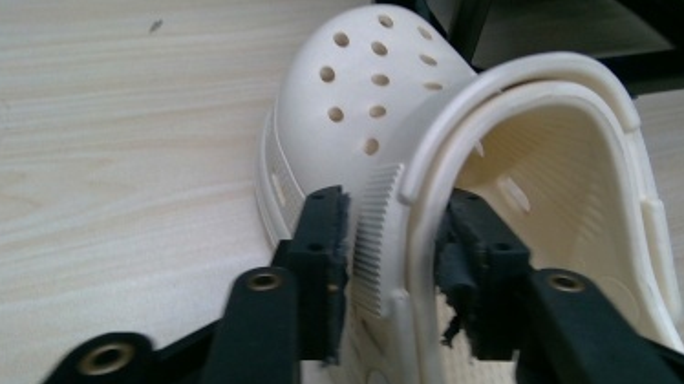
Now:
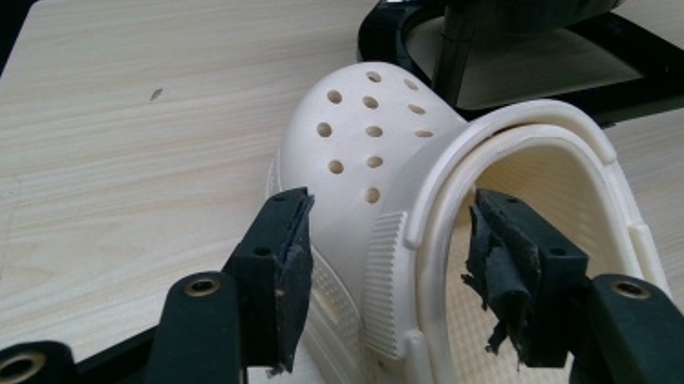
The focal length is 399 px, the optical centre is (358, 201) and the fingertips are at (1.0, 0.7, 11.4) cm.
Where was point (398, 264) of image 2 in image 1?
[390, 219]
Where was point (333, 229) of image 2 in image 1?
[328, 179]
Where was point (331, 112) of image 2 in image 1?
[337, 56]
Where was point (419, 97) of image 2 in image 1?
[432, 47]
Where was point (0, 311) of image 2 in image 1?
out of view
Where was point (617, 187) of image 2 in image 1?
[635, 158]
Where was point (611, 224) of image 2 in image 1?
[624, 197]
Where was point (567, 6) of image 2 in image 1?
out of view
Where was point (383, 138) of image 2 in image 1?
[388, 87]
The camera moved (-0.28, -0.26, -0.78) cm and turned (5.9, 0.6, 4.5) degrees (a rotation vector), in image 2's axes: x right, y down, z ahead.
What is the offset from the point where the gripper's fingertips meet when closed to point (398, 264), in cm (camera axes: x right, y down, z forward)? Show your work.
Same point in image 1: (390, 219)
Lens distortion: small
Corrected for the turn = (390, 219) rotated by (-5.9, -0.6, -4.5) degrees = (389, 258)
Disparity in x = 389 − 398 = -9 px, too small to triangulate
Depth by eye ≈ 9.0 cm
Right of the camera = (x − centre x) × depth ÷ focal length = (398 − 358) × 9.0 ÷ 399 = 0.9 cm
Down from the camera = (y − centre y) × depth ÷ focal length = (264 − 201) × 9.0 ÷ 399 = 1.4 cm
From the fingertips = (right, down, depth) − fingertips = (0.9, 1.4, 9.0) − (1.0, 0.7, 11.4) = (-0.1, 0.7, -2.4) cm
If I closed now, would that point be between the fingertips? yes
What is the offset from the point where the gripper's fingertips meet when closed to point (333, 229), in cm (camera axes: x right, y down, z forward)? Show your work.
Same point in image 1: (328, 179)
Lens distortion: small
Corrected for the turn = (328, 179) rotated by (-5.9, -0.6, -4.5) degrees = (324, 223)
Disparity in x = 324 − 333 = -9 px, too small to triangulate
Depth by eye ≈ 14.0 cm
Right of the camera = (x − centre x) × depth ÷ focal length = (333 − 358) × 14.0 ÷ 399 = -0.9 cm
Down from the camera = (y − centre y) × depth ÷ focal length = (229 − 201) × 14.0 ÷ 399 = 1.0 cm
From the fingertips = (right, down, depth) − fingertips = (-0.9, 1.0, 14.0) − (1.0, 0.7, 11.4) = (-1.9, 0.3, 2.6) cm
If I closed now, would that point be between the fingertips? no
